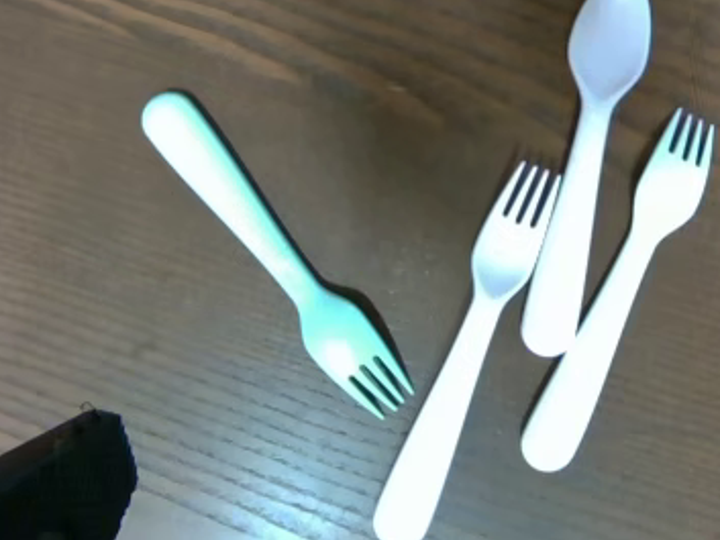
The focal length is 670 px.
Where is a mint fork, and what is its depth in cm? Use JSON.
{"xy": [343, 343], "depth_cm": 25.8}
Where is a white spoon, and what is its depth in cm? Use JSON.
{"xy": [612, 23], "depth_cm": 27.1}
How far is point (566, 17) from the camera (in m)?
0.284
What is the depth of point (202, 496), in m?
0.260
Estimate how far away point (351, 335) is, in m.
0.258
